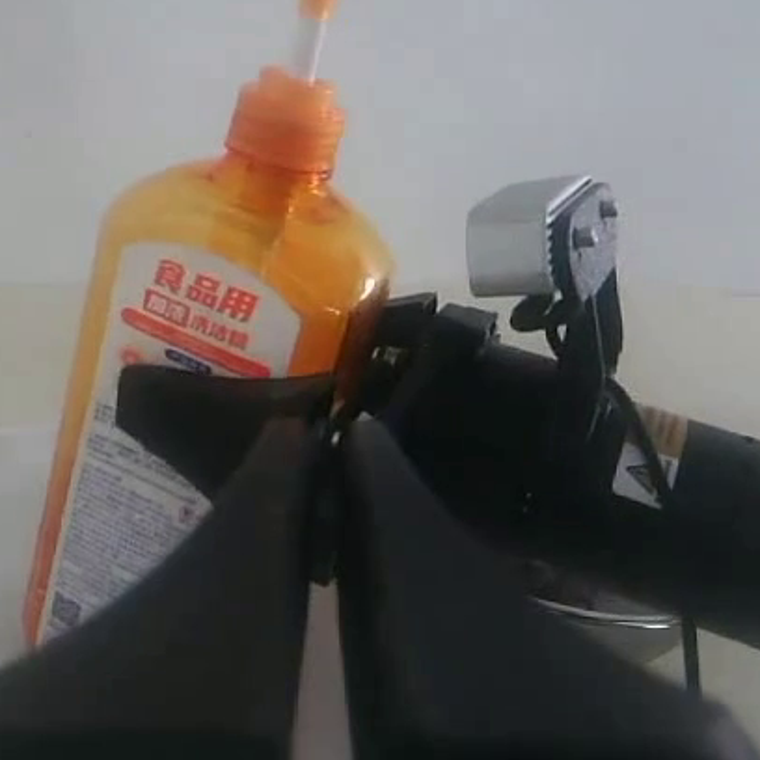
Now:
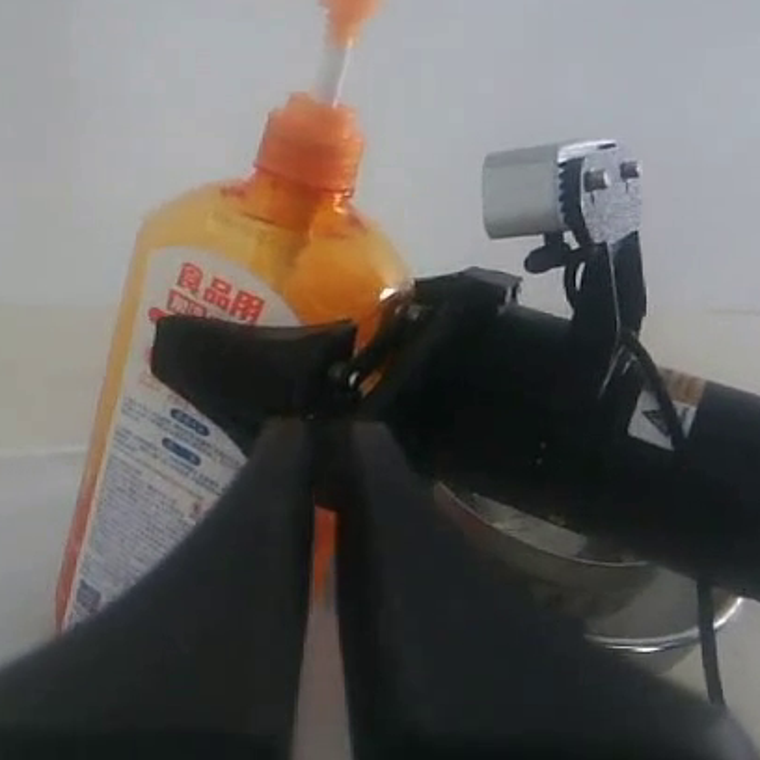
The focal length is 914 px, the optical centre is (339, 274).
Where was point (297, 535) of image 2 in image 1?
on the gripper
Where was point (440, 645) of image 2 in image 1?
on the gripper
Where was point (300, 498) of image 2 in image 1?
on the gripper
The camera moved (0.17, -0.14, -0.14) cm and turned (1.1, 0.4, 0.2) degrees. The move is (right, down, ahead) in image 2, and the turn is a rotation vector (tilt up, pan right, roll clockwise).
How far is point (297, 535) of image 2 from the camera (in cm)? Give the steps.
Same point in image 1: it moves with the camera, so can't triangulate
Estimated depth ~ 8.7 cm
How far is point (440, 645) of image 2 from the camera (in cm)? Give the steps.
Same point in image 1: it moves with the camera, so can't triangulate
Estimated depth ~ 6.6 cm
